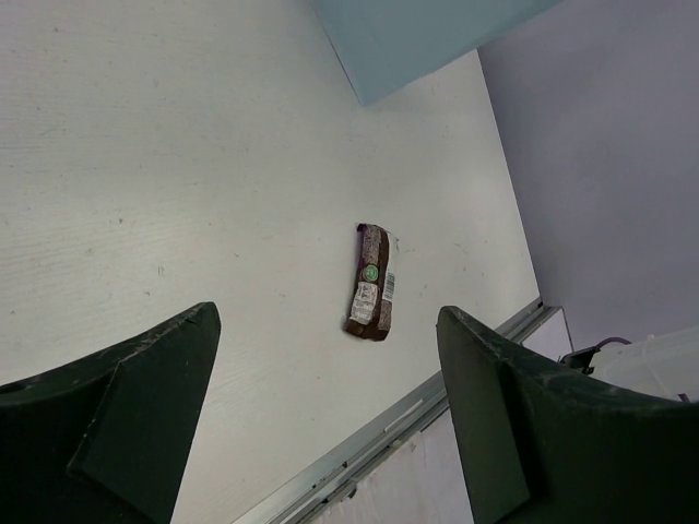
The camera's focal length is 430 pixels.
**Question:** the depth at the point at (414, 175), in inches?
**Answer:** 22.1 in

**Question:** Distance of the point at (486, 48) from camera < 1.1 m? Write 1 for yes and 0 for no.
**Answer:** 1

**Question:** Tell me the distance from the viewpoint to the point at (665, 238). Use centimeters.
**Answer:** 68.5 cm

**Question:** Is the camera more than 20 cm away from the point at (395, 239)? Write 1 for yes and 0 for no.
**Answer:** 1

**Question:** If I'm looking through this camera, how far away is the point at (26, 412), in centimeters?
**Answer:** 6.1 cm

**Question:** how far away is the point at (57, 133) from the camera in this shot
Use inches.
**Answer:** 11.3 in

